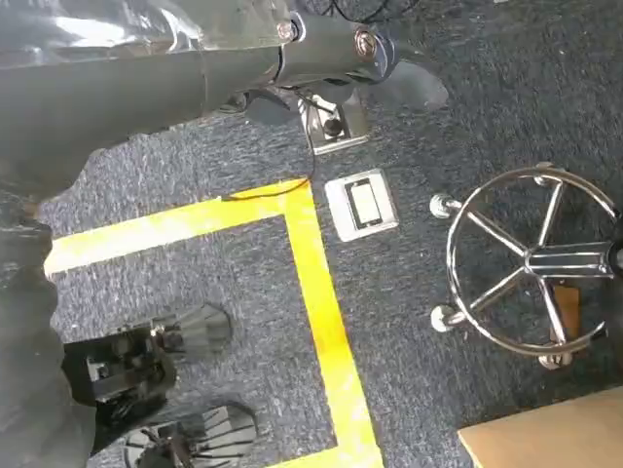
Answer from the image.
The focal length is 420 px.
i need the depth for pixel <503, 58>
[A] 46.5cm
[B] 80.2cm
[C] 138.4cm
[B] 80.2cm
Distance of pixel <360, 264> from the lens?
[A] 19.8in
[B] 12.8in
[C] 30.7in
[C] 30.7in
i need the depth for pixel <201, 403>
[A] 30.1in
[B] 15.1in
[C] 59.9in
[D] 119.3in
[A] 30.1in
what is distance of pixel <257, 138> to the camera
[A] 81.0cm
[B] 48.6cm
[A] 81.0cm
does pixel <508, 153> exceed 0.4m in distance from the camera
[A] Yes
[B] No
[A] Yes
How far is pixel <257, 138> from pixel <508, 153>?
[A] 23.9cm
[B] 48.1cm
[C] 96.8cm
[B] 48.1cm
